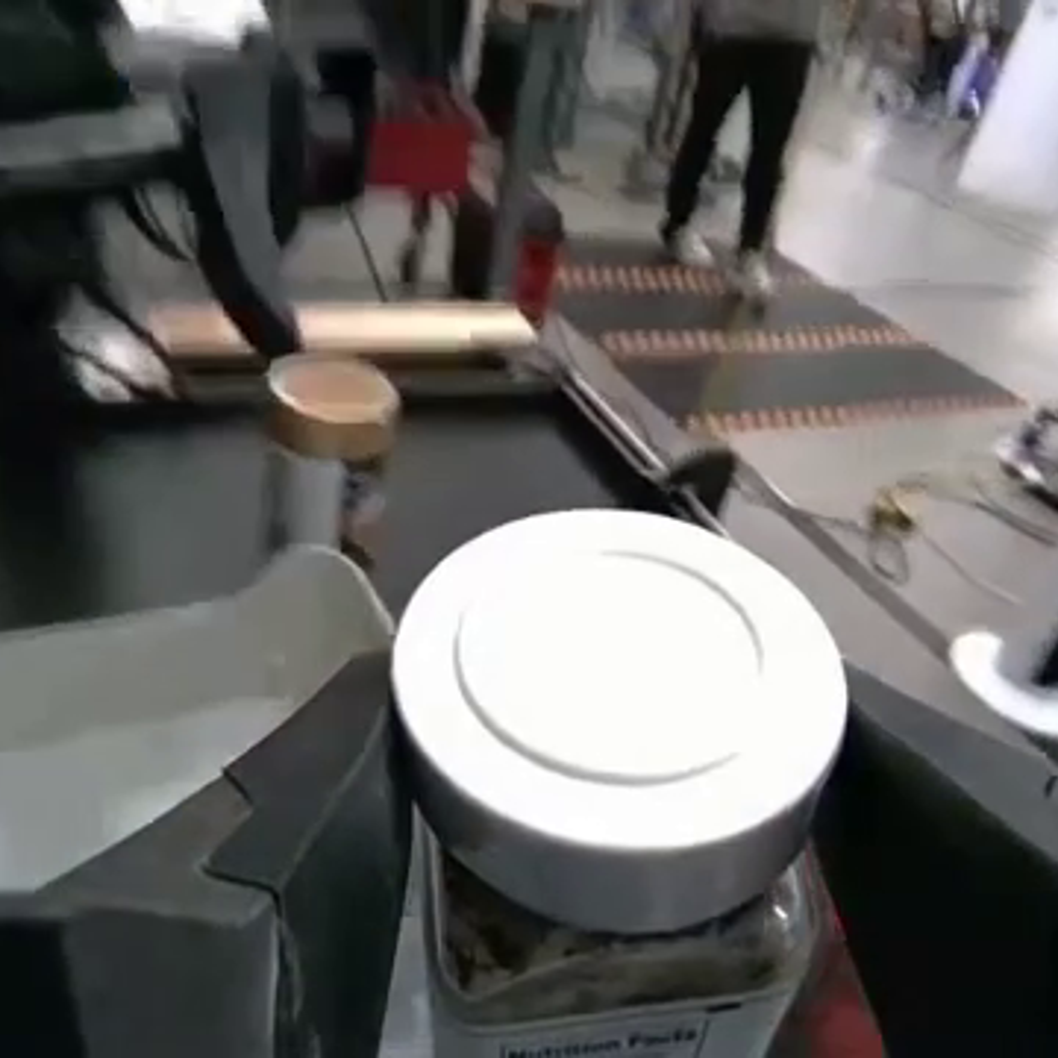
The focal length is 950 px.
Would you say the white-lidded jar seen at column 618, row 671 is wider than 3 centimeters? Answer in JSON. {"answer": true}
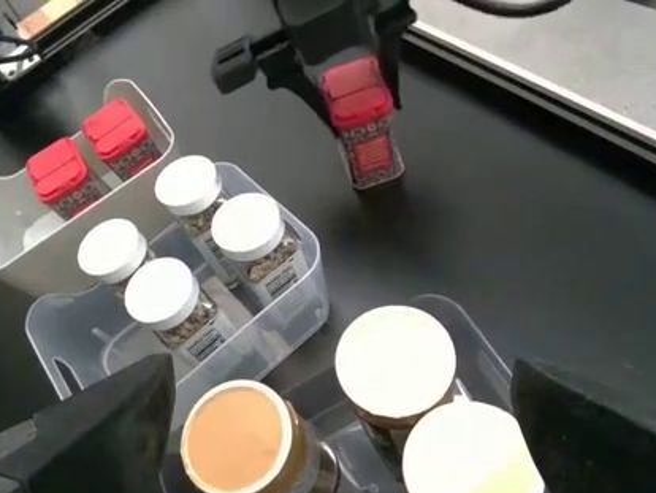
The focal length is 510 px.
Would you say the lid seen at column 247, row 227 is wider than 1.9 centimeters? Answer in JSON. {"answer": true}
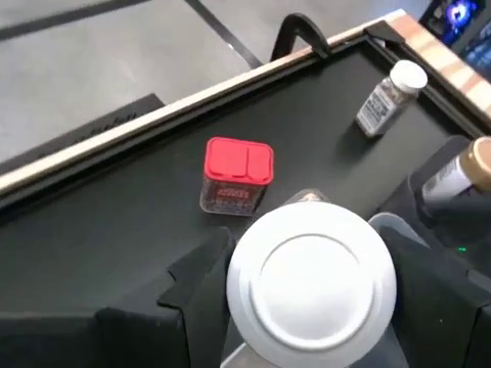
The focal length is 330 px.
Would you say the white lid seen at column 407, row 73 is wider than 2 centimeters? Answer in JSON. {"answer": true}
